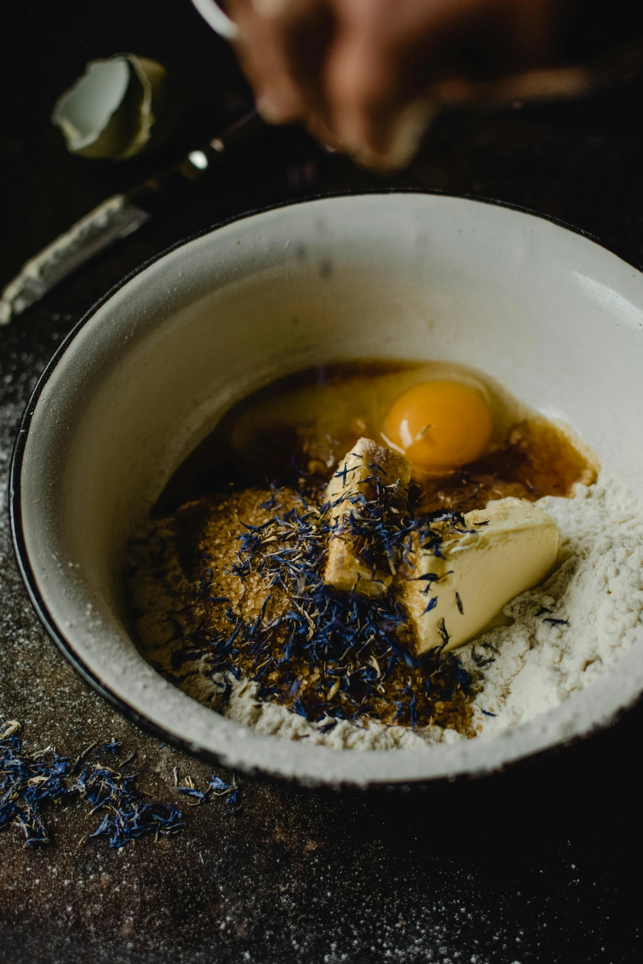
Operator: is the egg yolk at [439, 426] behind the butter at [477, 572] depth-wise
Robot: Yes
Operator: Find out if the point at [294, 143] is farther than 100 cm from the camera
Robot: No
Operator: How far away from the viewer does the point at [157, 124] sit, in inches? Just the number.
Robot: 16
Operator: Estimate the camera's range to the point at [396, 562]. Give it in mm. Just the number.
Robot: 288
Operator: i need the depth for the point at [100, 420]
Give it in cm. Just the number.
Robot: 31
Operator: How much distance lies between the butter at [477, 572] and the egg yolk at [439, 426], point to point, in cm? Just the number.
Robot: 8
